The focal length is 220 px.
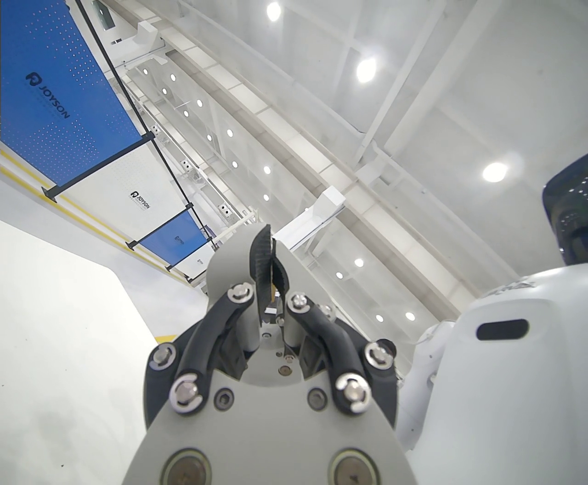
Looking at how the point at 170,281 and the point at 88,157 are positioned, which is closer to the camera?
the point at 88,157

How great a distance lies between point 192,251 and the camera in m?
4.535

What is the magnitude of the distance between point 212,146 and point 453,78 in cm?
660.1

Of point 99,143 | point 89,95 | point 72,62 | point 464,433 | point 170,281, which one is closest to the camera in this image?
point 464,433

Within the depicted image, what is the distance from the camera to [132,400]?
0.390 meters

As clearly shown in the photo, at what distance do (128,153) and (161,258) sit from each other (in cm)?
233.5

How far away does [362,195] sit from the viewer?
14.115 ft

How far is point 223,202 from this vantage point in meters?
6.982

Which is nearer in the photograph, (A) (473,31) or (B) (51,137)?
(B) (51,137)

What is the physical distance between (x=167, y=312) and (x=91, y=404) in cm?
284.8

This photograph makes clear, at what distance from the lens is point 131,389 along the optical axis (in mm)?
408

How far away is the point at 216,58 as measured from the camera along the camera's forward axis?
5243mm

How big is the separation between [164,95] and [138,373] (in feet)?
30.355

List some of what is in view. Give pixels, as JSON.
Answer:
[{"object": "key", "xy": [273, 295]}]

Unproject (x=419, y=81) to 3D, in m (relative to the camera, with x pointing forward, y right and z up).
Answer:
(2.668, 1.819, 2.113)

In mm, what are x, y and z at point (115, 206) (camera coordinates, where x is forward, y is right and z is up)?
(2576, -1960, 467)

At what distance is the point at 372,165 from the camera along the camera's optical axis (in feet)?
12.907

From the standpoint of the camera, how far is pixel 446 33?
2186mm
